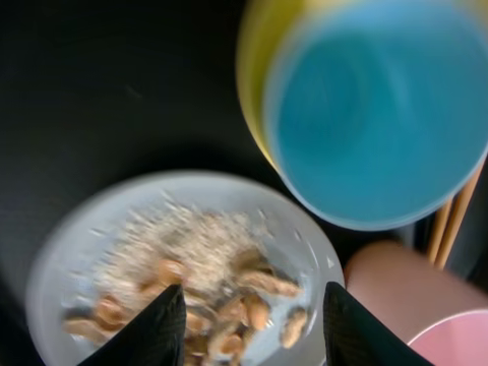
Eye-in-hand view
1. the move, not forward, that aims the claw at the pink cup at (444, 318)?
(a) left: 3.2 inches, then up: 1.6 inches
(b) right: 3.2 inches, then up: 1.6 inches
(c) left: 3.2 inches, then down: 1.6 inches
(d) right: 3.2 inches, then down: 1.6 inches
d
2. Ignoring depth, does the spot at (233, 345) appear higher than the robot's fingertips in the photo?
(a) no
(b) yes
a
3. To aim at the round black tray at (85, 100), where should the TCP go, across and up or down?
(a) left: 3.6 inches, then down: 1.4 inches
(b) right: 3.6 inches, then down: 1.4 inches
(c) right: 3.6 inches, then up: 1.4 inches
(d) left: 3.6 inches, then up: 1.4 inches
d
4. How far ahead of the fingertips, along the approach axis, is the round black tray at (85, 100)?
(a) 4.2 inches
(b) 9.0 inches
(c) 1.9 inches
a
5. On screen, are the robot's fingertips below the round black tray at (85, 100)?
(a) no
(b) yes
b
